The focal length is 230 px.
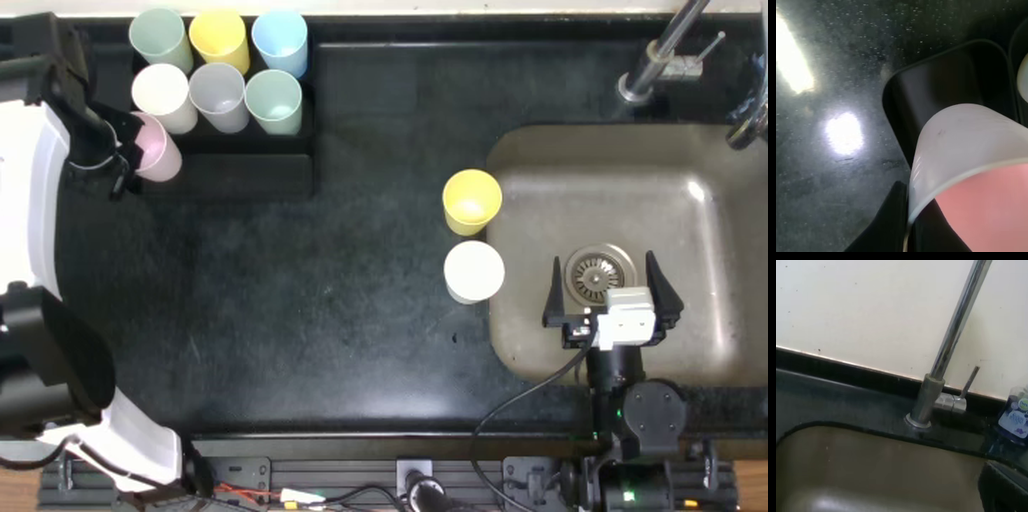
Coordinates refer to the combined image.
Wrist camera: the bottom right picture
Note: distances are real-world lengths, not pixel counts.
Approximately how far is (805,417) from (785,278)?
280mm

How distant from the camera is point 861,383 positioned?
0.493 m

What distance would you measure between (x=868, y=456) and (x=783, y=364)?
27.8 cm

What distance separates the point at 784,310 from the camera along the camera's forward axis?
1.440 ft

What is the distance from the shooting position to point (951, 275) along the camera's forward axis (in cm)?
45.1

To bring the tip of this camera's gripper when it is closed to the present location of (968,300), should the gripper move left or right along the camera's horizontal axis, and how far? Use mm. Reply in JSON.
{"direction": "right", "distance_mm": 114}

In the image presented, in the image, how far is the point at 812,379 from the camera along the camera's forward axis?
1.465 feet

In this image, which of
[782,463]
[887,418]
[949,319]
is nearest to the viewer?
[782,463]

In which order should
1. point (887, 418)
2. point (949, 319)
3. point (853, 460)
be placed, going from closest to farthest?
1. point (853, 460)
2. point (887, 418)
3. point (949, 319)

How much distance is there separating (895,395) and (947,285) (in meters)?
0.242

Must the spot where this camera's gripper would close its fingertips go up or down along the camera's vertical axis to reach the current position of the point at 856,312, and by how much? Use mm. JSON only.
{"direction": "up", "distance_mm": 180}

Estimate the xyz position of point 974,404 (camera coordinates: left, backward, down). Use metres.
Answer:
(-0.163, -0.553, 0.043)

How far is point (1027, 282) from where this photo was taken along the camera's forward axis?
477 mm

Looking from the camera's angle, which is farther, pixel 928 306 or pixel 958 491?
pixel 928 306

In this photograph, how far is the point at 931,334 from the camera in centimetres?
49.4

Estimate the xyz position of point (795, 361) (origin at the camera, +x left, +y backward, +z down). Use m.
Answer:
(0.225, -0.456, -0.053)

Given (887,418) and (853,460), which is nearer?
(853,460)

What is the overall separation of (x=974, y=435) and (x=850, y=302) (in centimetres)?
35.8

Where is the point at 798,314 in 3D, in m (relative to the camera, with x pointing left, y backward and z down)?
(0.212, -0.446, -0.148)

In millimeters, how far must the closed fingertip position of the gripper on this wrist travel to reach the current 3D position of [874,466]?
243

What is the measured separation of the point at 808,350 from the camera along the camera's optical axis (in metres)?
0.476

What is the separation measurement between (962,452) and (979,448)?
0.064 metres

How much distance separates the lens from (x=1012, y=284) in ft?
1.561

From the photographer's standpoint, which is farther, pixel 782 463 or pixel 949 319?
pixel 949 319

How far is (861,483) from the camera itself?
303 millimetres

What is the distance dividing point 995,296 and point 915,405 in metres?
0.270

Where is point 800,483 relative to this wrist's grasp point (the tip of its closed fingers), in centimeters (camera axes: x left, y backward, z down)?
(11.5, -17.6, 9.4)
